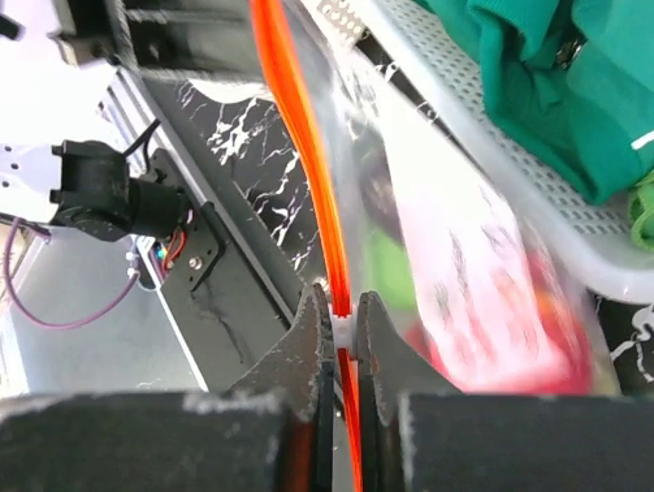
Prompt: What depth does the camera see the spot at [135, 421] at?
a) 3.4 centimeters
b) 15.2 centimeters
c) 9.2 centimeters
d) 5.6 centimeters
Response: a

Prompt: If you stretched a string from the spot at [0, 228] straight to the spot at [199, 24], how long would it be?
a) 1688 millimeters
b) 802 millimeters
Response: b

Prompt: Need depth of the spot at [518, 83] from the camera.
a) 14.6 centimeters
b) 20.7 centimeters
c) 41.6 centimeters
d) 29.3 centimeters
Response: d

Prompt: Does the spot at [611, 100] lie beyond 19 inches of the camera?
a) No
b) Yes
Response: a

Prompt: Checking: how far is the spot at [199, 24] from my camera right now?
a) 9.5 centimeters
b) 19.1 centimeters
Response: b

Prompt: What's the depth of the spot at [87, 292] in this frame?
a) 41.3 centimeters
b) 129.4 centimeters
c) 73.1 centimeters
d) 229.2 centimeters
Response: c

